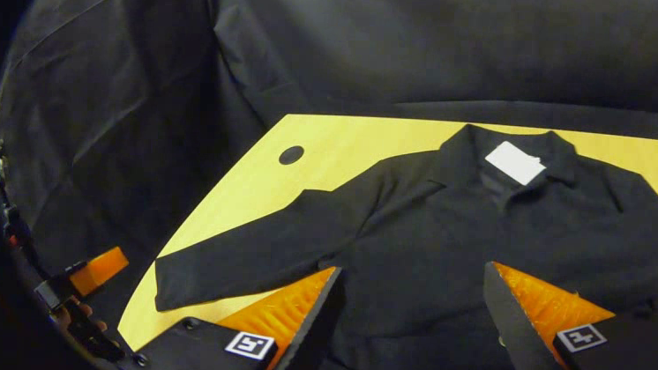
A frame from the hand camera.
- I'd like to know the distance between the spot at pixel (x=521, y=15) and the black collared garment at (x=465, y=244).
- Roughly 457 millimeters.
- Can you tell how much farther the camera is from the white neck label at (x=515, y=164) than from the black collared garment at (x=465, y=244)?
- 59 millimeters behind.
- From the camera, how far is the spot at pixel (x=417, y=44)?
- It's about 514 millimeters away.
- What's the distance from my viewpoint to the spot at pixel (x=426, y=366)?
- Around 206 millimeters.
